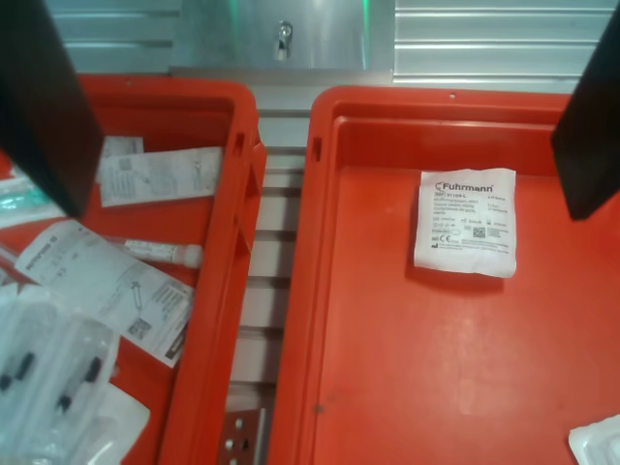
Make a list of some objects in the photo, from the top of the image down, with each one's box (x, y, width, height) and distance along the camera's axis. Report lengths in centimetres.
- red plastic bin: [0, 77, 266, 388]; 33.7 cm
- red plastic bin: [268, 87, 352, 378]; 41.4 cm
- white Fuhrmann packet: [101, 137, 42, 22]; 48.4 cm
- white Fuhrmann packet: [99, 147, 124, 59]; 47.4 cm
- white Fuhrmann packet: [414, 169, 102, 109]; 42.7 cm
- white Fuhrmann packet: [16, 220, 178, 146]; 41.7 cm
- clear plastic tube: [105, 236, 98, 32]; 44.6 cm
- clear plastic tube: [0, 243, 18, 22]; 46.0 cm
- white blister package: [0, 285, 119, 178]; 38.9 cm
- perforated metal bracket: [219, 409, 47, 56]; 37.2 cm
- white blister package: [569, 416, 51, 49]; 37.2 cm

